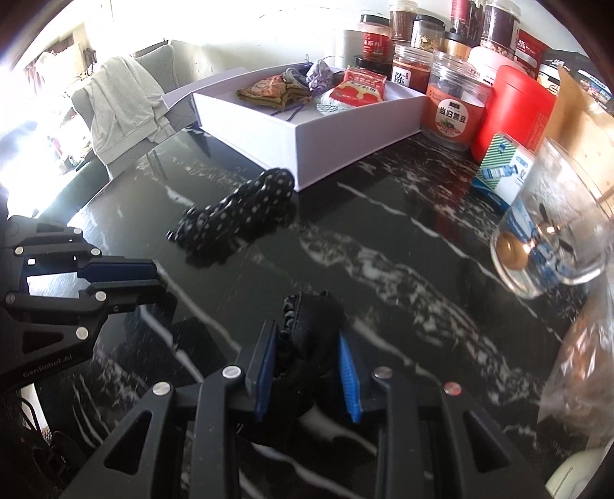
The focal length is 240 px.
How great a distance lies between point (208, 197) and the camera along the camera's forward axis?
0.640 ft

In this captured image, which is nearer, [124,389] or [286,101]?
[124,389]

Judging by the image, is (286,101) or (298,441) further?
(286,101)

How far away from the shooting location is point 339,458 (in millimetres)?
93

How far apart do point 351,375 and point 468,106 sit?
31.9 cm

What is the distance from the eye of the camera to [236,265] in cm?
15.7

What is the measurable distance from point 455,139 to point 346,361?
1.016 ft

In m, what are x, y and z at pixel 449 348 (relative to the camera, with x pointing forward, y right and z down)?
(0.123, 0.091, 0.053)

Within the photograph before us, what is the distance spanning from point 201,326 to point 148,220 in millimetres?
128

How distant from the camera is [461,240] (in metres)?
0.167

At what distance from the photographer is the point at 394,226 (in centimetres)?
17.4

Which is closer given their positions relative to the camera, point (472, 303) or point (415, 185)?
point (472, 303)

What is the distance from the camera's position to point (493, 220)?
181 mm

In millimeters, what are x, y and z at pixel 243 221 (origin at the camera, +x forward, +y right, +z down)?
(162, -44, -31)

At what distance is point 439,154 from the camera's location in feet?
0.785

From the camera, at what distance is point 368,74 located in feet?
0.765

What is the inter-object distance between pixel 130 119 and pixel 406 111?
2.981 feet

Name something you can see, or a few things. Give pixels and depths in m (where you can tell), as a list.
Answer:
- plain black scrunchie (312, 326): 0.107 m
- red canister (515, 111)
- glass cup (557, 230)
